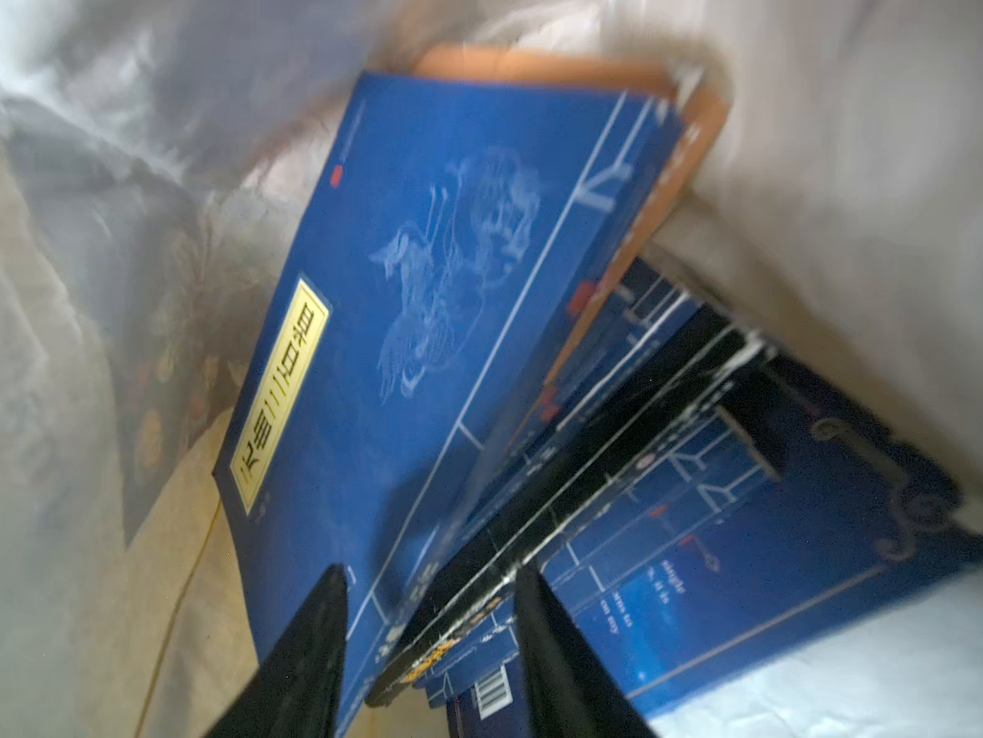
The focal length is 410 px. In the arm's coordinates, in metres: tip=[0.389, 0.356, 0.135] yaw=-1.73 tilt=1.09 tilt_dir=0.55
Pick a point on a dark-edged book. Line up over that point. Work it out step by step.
Dark-edged book: at (591, 486)
Spot straight below the gripper: (625, 557)
Gap right in the picture ≈ 0.005 m (as if seen from straight overhead; perspective puts the point's pixel left of the landing spot)
Gap up in the picture ≈ 0.023 m
Picture right, in the arm's axes = (cos(yaw), sin(yaw)) = (cos(-1.73), sin(-1.73)) = (-0.159, -0.987)
Picture up, in the arm's axes = (-sin(yaw), cos(yaw)) = (0.987, -0.159)
Move = gap right * picture right + gap up * picture up = 0.005 * (-0.159, -0.987) + 0.023 * (0.987, -0.159) = (0.022, -0.009) m
Goal = tip + move = (0.389, 0.356) + (0.022, -0.009) = (0.411, 0.347) m
Distance to move = sqrt(0.022^2 + (-0.009)^2) = 0.024 m
Already lined up (within 0.02 m)? 0.024 >= 0.02, so no
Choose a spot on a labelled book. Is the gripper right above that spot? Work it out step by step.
Labelled book: at (431, 288)
Spot straight below the gripper: (625, 557)
Gap right in the picture ≈ 0.003 m
Gap up in the picture ≈ 0.069 m
Picture right, in the arm's axes = (cos(yaw), sin(yaw)) = (cos(-1.73), sin(-1.73)) = (-0.159, -0.987)
Picture up, in the arm's axes = (-sin(yaw), cos(yaw)) = (0.987, -0.159)
Move = gap right * picture right + gap up * picture up = 0.003 * (-0.159, -0.987) + 0.069 * (0.987, -0.159) = (0.068, -0.014) m
Goal = tip + move = (0.389, 0.356) + (0.068, -0.014) = (0.457, 0.342) m
Distance to move = sqrt(0.068^2 + (-0.014)^2) = 0.069 m
Lined up (within 0.02 m)? 0.069 >= 0.02, so no
